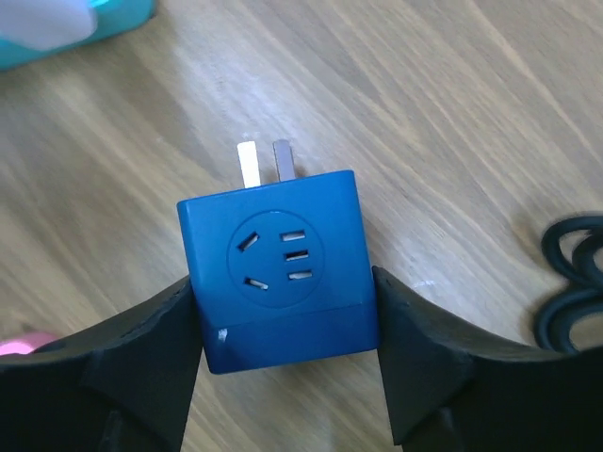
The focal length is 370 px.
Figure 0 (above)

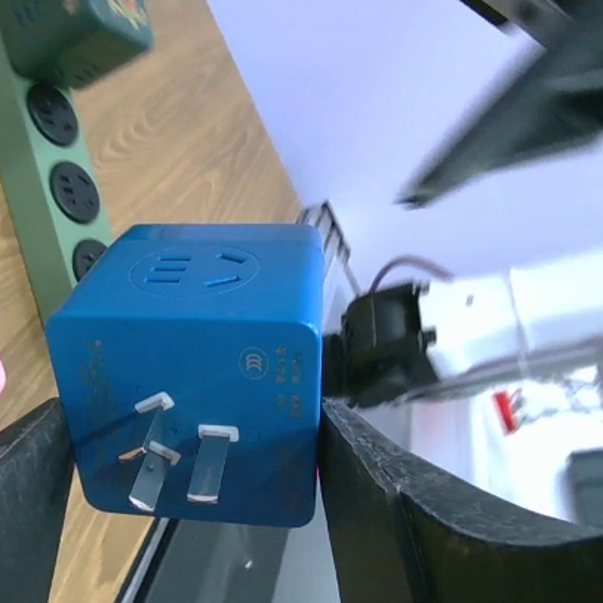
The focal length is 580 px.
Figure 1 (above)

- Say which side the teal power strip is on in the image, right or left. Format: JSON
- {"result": "left"}
